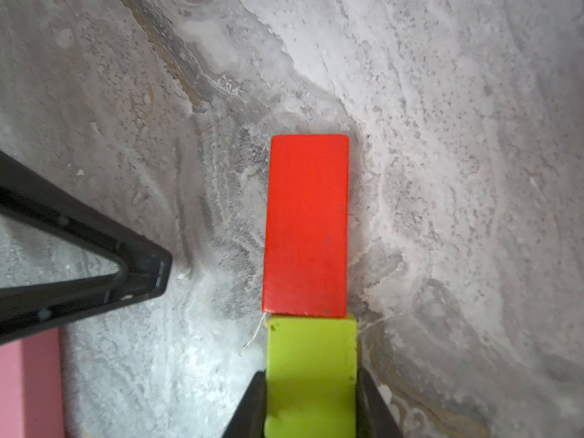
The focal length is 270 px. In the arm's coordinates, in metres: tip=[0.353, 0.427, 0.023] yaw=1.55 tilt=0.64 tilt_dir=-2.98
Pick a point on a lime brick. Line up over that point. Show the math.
Lime brick: at (310, 351)
Going straight down, the gripper lands at: (315, 387)
Error right in the picture ≈ 0.000 m
Error up in the picture ≈ 0.014 m
Picture right, in the arm's axes = (cos(yaw), sin(yaw)) = (cos(1.55), sin(1.55)) = (0.021, 1.000)
Picture up, in the arm's axes = (-sin(yaw), cos(yaw)) = (-1.000, 0.021)
Move = error right · picture right + error up · picture up = 0.000 · (0.021, 1.000) + 0.014 · (-1.000, 0.021) = (-0.014, 0.000) m
New position = tip + move = (0.353, 0.427) + (-0.014, 0.000) = (0.339, 0.427) m
Distance to move = √((-0.014)² + 0.000²) = 0.014 m
Already lined up (within 0.02 m)? 0.014 < 0.02, so yes
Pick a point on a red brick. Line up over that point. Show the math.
Red brick: at (306, 223)
Going straight down, the gripper lands at: (315, 387)
Error right in the picture ≈ -0.001 m
Error up in the picture ≈ 0.054 m
Picture right, in the arm's axes = (cos(yaw), sin(yaw)) = (cos(1.55), sin(1.55)) = (0.021, 1.000)
Picture up, in the arm's axes = (-sin(yaw), cos(yaw)) = (-1.000, 0.021)
Move = error right · picture right + error up · picture up = -0.001 · (0.021, 1.000) + 0.054 · (-1.000, 0.021) = (-0.054, 0.000) m
New position = tip + move = (0.353, 0.427) + (-0.054, 0.000) = (0.299, 0.427) m
Distance to move = √((-0.054)² + 0.000²) = 0.054 m
Already lined up (within 0.02 m)? 0.054 ≥ 0.02, so no
